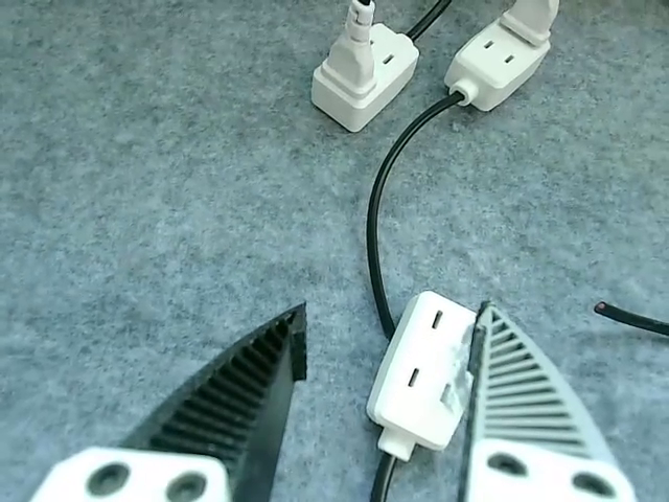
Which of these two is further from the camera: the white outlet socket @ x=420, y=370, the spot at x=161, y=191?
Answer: The spot at x=161, y=191.
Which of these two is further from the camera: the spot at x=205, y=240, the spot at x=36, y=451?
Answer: The spot at x=205, y=240.
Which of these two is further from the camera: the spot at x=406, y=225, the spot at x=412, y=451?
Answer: The spot at x=406, y=225.
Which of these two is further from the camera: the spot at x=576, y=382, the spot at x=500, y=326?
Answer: The spot at x=576, y=382.
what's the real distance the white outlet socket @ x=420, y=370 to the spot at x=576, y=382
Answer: 0.069 meters.
